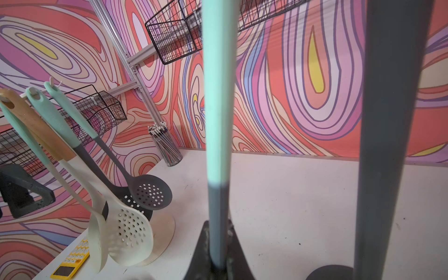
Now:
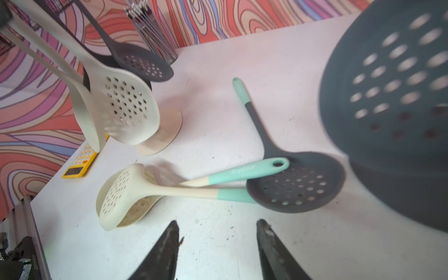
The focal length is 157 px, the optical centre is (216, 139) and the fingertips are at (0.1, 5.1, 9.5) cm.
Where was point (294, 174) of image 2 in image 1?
out of view
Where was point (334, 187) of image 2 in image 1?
out of view
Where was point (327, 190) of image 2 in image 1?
out of view
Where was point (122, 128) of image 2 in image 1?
[121, 248]
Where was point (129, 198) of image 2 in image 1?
out of view
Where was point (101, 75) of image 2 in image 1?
[117, 208]
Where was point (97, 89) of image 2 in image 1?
[111, 217]
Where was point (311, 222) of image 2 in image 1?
out of view
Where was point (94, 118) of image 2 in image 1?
[102, 240]
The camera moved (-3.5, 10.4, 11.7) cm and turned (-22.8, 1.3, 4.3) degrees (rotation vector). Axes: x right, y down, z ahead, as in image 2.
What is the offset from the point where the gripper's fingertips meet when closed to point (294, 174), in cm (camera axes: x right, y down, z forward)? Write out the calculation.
Same point in image 1: out of view, so can't triangulate
Estimated depth ≈ 19.8 cm
Right of the camera ≈ 9.8 cm
Down from the camera ≈ 4.1 cm
From the fingertips = (right, down, depth) - fingertips = (9.8, 4.1, 19.8) - (0.1, 5.1, 9.5) = (9.7, -1.0, 10.3) cm
Between the fingers? no
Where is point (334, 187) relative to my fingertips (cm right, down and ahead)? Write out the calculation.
Same point in image 1: out of view, so can't triangulate
Estimated depth ≈ 16.5 cm
Right of the camera ≈ 12.5 cm
Down from the camera ≈ 4.7 cm
From the fingertips = (right, down, depth) - fingertips = (12.5, 4.7, 16.5) - (0.1, 5.1, 9.5) = (12.4, -0.4, 7.0) cm
Between the fingers? no
